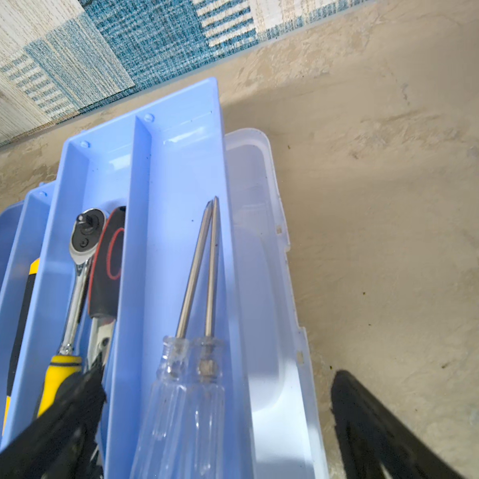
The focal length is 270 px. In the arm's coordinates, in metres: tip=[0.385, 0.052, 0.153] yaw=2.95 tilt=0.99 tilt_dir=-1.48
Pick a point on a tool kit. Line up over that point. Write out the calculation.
Tool kit: at (97, 240)
Going straight down, the gripper lands at: (231, 389)
Offset right in the image ~ -0.081 m
Offset up in the image ~ 0.075 m
Image right, in the arm's axes = (cos(yaw), sin(yaw)) = (cos(2.95), sin(2.95)) = (-0.982, 0.190)
Image up, in the arm's axes = (-sin(yaw), cos(yaw)) = (-0.190, -0.982)
Move = offset right * image right + offset up * image up = -0.081 * (-0.982, 0.190) + 0.075 * (-0.190, -0.982) = (0.065, -0.089) m
Goal = tip + move = (0.385, 0.052) + (0.065, -0.089) = (0.450, -0.037) m
Length of the move = sqrt(0.065**2 + (-0.089)**2) = 0.110 m
Lined up before the move (within 0.02 m)? 0.110 >= 0.02, so no
